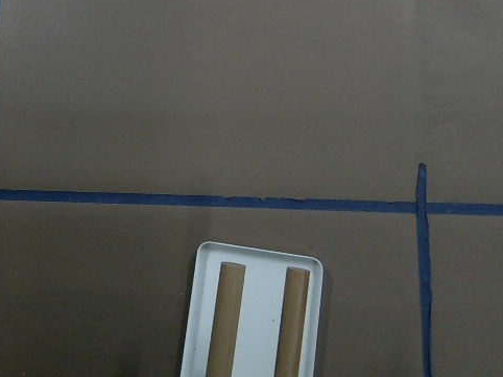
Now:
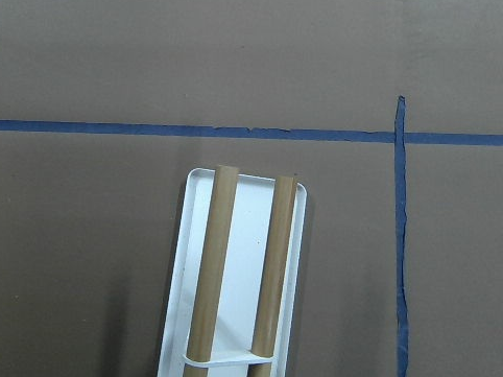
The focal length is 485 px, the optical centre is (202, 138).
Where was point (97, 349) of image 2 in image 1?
out of view
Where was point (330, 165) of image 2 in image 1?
[347, 237]
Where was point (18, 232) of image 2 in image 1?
[24, 307]
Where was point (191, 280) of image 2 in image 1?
[202, 360]
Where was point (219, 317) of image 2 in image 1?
out of view
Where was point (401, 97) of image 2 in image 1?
[421, 165]
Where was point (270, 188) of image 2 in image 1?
[284, 263]
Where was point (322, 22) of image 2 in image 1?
[336, 86]
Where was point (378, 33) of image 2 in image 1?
[395, 97]
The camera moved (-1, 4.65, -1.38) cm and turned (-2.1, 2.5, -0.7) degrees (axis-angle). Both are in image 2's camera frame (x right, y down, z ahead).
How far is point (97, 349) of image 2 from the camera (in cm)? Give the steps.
In image 1: out of view, so can't triangulate
Estimated depth ≈ 42.7 cm
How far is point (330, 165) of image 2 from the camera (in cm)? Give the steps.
In image 1: (347, 237)
Lens distortion: small
Corrected for the turn = (347, 237) rotated by (2.1, -2.5, 0.7) degrees = (322, 219)
Disparity in y = 219 - 165 = 54 px
Pixels from centre = 219 - 138 = 81 px
Depth = (focal length · move down - pixels from centre · move ahead) / disparity = (485 · 4.65 - 81 · (-1.38)) / 54 = (2255.25 - (-111.78)) / 54 = 2367.03 / 54 = 43.8 cm
